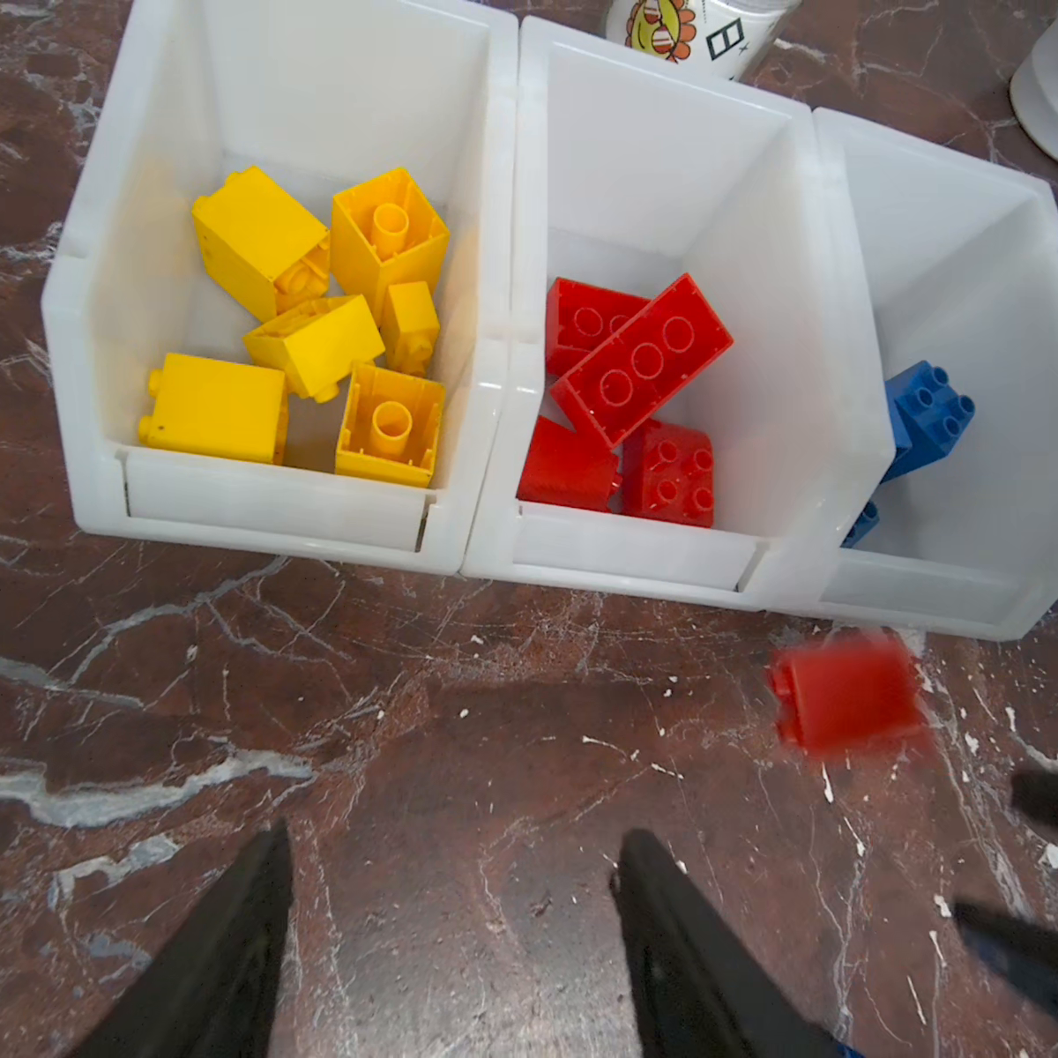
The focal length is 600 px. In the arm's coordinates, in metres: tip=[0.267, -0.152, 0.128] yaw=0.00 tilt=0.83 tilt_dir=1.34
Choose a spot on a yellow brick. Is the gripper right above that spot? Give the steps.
Yellow brick: pixel (219, 413)
Where the gripper would land: (369, 799)
Error right in the picture ≈ -0.057 m
Error up in the picture ≈ 0.113 m
Picture right, in the arm's axes = (cos(yaw), sin(yaw)) = (cos(0.00), sin(0.00)) = (1.000, 0.000)
Picture up, in the arm's axes = (-sin(yaw), cos(yaw)) = (0.000, 1.000)
Move = error right · picture right + error up · picture up = -0.057 · (1.000, 0.000) + 0.113 · (0.000, 1.000) = (-0.057, 0.113) m
Target = tip + move = (0.267, -0.152) + (-0.057, 0.113) = (0.210, -0.039) m
Length of the move = √((-0.057)² + 0.113²) = 0.127 m
Lined up (within 0.02 m)? 0.127 ≥ 0.02, so no
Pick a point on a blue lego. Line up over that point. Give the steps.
Blue lego: pixel (929, 409)
Where the gripper would land: (369, 799)
Error right in the picture ≈ 0.227 m
Error up in the picture ≈ 0.143 m
Picture right, in the arm's axes = (cos(yaw), sin(yaw)) = (cos(0.00), sin(0.00)) = (1.000, 0.000)
Picture up, in the arm's axes = (-sin(yaw), cos(yaw)) = (0.000, 1.000)
Move = error right · picture right + error up · picture up = 0.227 · (1.000, 0.000) + 0.143 · (0.000, 1.000) = (0.227, 0.143) m
Target = tip + move = (0.267, -0.152) + (0.227, 0.143) = (0.494, -0.009) m
Length of the move = √(0.227² + 0.143²) = 0.268 m
Lined up before the move (within 0.02 m)? 0.268 ≥ 0.02, so no
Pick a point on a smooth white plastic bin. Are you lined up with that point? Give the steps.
Smooth white plastic bin: pixel (330, 93)
Where the gripper would land: (369, 799)
Error right in the picture ≈ -0.030 m
Error up in the picture ≈ 0.240 m
Picture right, in the arm's axes = (cos(yaw), sin(yaw)) = (cos(0.00), sin(0.00)) = (1.000, 0.000)
Picture up, in the arm's axes = (-sin(yaw), cos(yaw)) = (0.000, 1.000)
Move = error right · picture right + error up · picture up = -0.030 · (1.000, 0.000) + 0.240 · (0.000, 1.000) = (-0.030, 0.240) m
Target = tip + move = (0.267, -0.152) + (-0.030, 0.240) = (0.237, 0.088) m
Length of the move = √((-0.030)² + 0.240²) = 0.242 m
Lined up (within 0.02 m)? 0.242 ≥ 0.02, so no
